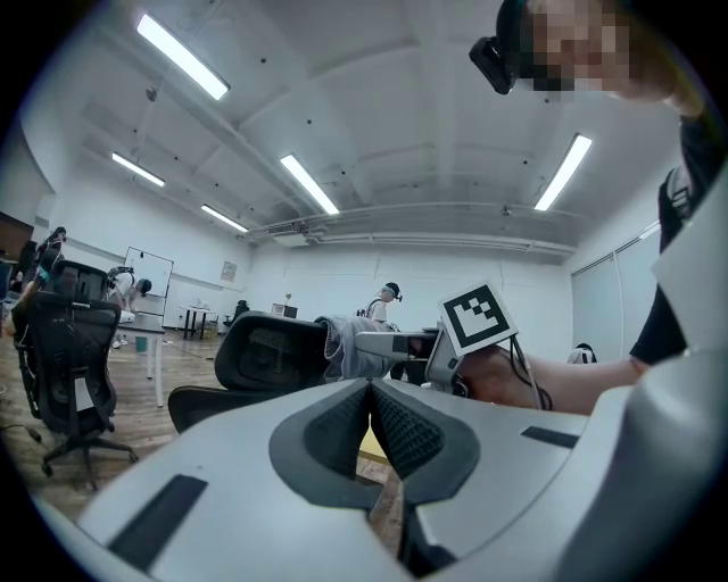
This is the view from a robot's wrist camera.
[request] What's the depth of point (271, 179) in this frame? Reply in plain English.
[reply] That's 2.90 meters.
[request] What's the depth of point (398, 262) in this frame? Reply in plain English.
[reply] That's 3.72 meters.
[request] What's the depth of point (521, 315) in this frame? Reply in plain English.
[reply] That's 2.68 meters.
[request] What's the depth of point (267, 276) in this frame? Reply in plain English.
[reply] That's 4.98 meters.
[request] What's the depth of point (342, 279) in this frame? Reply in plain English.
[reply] That's 4.07 meters.
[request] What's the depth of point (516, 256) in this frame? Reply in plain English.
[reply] That's 2.90 meters.
